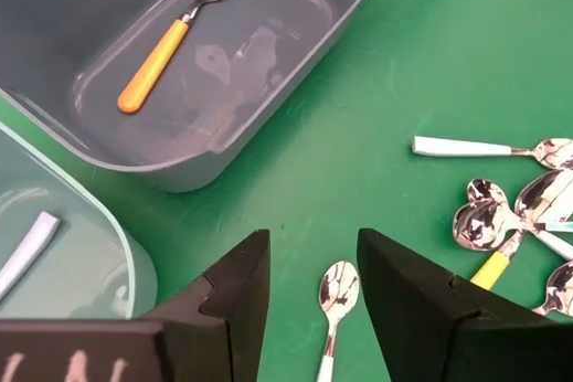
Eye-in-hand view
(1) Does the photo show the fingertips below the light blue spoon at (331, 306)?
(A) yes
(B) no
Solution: (B) no
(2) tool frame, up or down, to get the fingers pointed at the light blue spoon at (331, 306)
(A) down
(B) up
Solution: (A) down
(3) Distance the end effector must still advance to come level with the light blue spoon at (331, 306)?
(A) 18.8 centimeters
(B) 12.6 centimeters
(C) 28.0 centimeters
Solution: (B) 12.6 centimeters
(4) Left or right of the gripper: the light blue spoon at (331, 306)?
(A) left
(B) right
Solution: (B) right
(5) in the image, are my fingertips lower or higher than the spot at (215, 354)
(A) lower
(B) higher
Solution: (B) higher
